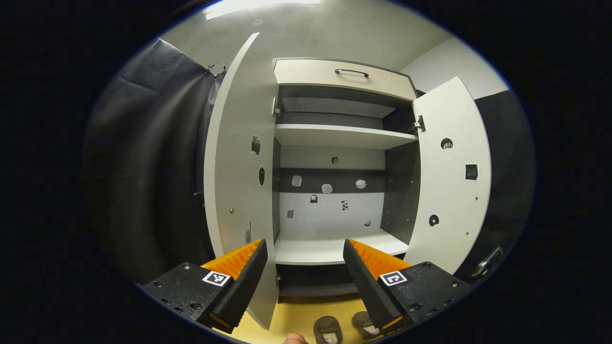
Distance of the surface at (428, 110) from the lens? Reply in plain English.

Maybe 0.321 m.

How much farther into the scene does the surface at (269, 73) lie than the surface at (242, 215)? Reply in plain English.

Depth difference is 0.091 m.

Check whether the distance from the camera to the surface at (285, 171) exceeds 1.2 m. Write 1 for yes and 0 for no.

0

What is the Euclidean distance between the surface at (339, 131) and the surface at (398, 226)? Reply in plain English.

They're about 0.455 m apart.

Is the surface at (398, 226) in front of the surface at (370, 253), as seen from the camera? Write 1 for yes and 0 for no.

0

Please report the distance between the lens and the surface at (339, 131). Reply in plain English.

0.424 m from the camera.

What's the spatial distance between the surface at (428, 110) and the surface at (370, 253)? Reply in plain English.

Best guess: 0.489 m.

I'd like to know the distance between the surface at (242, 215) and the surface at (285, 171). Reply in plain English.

Around 0.458 m.

